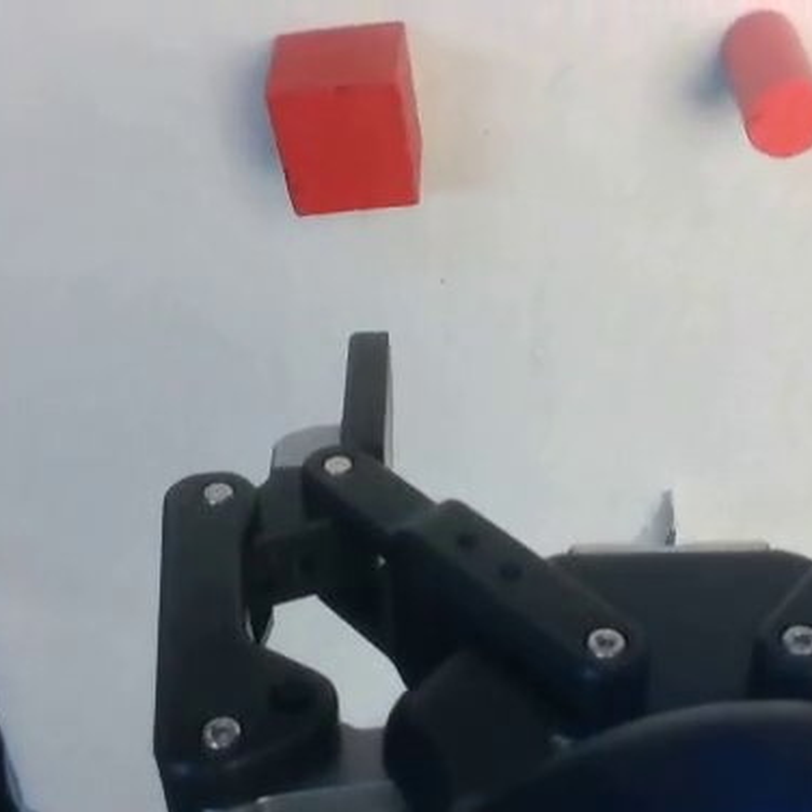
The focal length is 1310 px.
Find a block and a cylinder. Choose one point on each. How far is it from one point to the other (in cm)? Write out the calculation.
Block: at (340, 85), depth: about 46.5 cm
Cylinder: at (772, 76), depth: about 46.1 cm
Gap across the image: about 15.1 cm
Depth gap = 46.5 - 46.1 = 0.4 cm
Distance = sqrt(gap across the image^2 + depth gap^2) = sqrt(15.1^2 + 0.4^2) = 15.1 cm
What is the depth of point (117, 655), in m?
0.747
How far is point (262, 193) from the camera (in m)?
0.549
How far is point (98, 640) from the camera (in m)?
0.739
